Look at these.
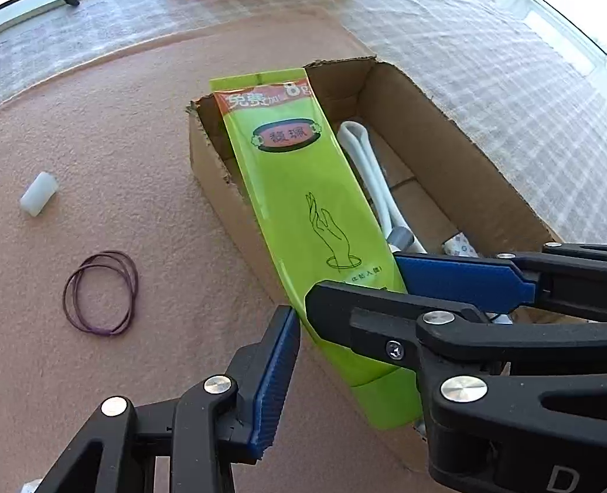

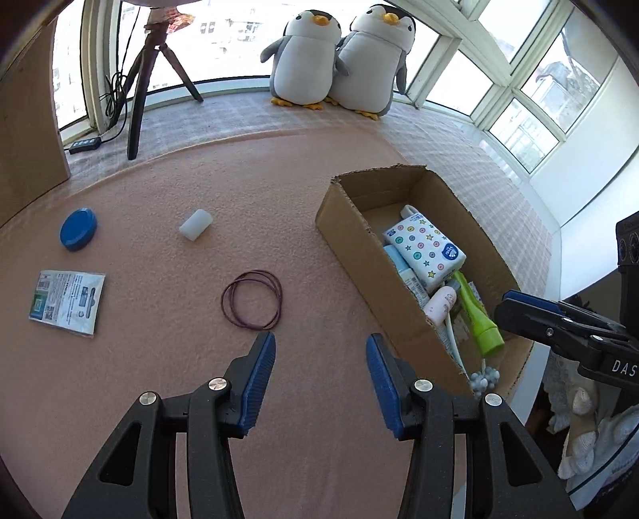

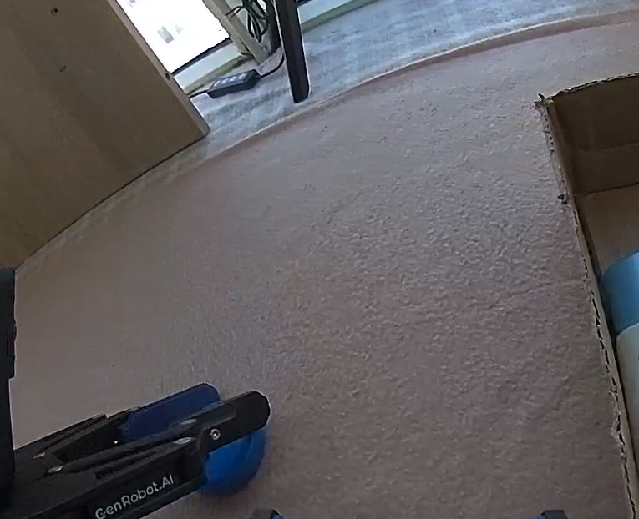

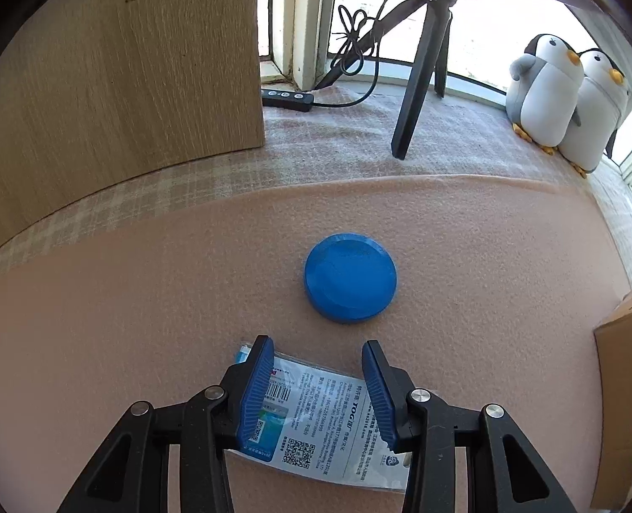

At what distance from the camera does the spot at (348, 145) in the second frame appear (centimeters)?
Approximately 36.8cm
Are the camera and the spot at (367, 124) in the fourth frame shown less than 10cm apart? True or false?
False
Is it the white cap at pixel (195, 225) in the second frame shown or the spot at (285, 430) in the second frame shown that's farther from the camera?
The white cap at pixel (195, 225) in the second frame shown
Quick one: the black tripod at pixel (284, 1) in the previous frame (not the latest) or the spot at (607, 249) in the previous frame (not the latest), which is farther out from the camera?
The black tripod at pixel (284, 1) in the previous frame (not the latest)
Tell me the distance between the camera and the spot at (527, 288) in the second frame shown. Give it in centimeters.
Approximately 37.0cm
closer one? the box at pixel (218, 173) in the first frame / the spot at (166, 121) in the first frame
The box at pixel (218, 173) in the first frame
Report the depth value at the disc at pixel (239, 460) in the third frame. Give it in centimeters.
Approximately 23.7cm
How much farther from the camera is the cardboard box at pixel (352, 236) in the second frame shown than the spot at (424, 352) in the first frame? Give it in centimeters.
14.1cm
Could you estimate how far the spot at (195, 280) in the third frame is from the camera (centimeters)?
Approximately 36.2cm
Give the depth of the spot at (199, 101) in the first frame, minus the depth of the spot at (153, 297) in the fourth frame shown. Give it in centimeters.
6.6cm
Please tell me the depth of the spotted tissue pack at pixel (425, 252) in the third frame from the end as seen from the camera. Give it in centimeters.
Approximately 22.2cm
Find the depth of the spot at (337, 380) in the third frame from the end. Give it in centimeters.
Approximately 19.0cm
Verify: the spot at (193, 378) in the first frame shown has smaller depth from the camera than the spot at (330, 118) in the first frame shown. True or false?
True
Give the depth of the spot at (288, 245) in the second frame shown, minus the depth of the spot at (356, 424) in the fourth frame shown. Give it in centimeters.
13.4cm
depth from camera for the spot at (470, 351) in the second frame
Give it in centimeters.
Approximately 23.6cm
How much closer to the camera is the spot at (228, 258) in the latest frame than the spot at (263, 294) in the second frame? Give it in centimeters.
5.8cm
